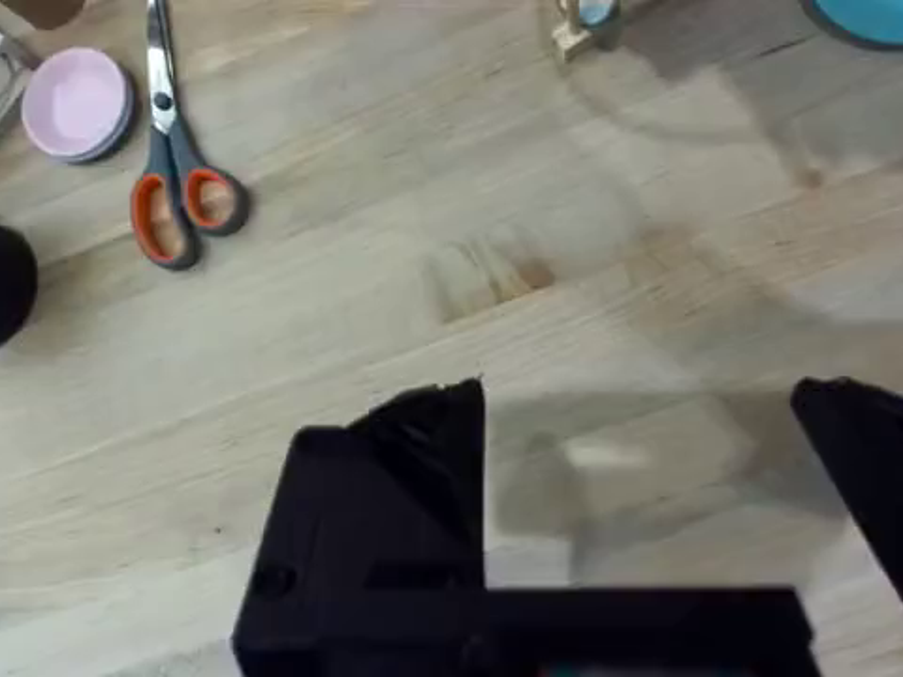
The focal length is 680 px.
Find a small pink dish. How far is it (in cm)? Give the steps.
Location: (78, 106)
Edges: (78, 47), (78, 160)
Apparent size = 160 − 47 = 113 px
Physical size ≈ 8.3 cm
Depth = focal length × physical size / apparent size = 680 × 8.3 / 113 = 49.9 cm
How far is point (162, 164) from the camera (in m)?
0.460
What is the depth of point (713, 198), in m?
0.407
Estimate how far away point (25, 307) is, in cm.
46.9
